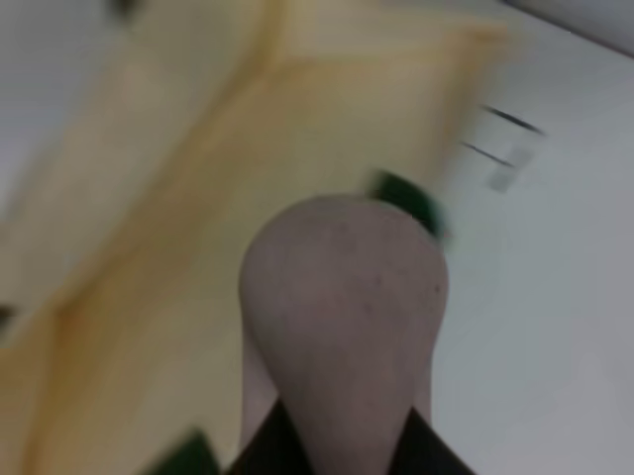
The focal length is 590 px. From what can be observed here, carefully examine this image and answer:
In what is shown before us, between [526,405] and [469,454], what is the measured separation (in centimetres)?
4.1

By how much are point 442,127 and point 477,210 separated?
0.06m

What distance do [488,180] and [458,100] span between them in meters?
0.05

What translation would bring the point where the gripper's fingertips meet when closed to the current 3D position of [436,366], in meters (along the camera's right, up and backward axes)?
(0.066, -0.042, -0.229)

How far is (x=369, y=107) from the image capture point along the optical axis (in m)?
0.37

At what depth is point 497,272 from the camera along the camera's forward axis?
356 mm

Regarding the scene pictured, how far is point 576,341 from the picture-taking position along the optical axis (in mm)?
334

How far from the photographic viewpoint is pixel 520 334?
1.125ft

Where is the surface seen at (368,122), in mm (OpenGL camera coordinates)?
(33, 74, -371)

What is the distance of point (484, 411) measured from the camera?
13.23 inches

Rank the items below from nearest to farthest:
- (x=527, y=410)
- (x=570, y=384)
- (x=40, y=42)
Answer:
(x=570, y=384)
(x=527, y=410)
(x=40, y=42)

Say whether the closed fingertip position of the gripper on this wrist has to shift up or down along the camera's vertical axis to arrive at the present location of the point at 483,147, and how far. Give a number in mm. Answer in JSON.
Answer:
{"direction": "up", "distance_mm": 88}

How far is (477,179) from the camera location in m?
0.37

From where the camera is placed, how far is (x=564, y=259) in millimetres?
349

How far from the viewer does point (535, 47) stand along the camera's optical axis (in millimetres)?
384

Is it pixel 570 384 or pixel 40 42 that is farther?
pixel 40 42

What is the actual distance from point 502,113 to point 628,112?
7.3 centimetres

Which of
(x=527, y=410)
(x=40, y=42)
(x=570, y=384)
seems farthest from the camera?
(x=40, y=42)

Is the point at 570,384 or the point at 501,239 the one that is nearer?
the point at 570,384

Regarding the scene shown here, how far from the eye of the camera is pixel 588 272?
343 millimetres

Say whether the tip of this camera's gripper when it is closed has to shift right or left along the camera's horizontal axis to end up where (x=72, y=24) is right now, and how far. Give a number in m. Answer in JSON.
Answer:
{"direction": "left", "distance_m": 0.171}

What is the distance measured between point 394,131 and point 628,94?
0.14m

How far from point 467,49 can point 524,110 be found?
0.05 meters

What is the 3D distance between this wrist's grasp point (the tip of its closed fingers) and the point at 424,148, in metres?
0.27

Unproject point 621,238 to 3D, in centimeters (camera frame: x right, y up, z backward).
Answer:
(17.5, 0.1, -34.4)

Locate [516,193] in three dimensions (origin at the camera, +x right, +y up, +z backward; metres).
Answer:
(0.122, 0.029, -0.364)
